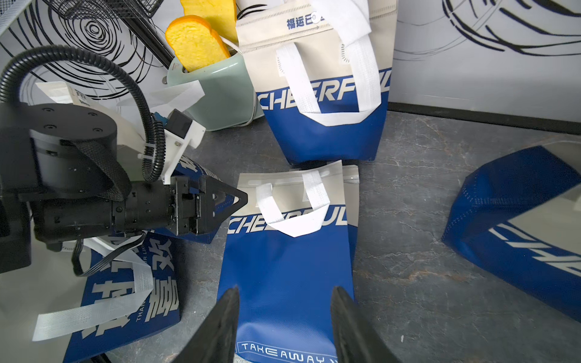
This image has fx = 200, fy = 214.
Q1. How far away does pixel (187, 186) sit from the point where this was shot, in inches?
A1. About 9.4 in

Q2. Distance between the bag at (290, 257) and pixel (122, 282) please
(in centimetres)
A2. About 29.6 cm

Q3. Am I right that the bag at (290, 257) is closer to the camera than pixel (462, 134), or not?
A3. Yes

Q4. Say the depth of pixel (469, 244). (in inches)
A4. About 10.2 in

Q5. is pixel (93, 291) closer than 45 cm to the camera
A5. Yes

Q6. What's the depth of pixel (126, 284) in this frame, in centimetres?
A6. About 34.6 cm

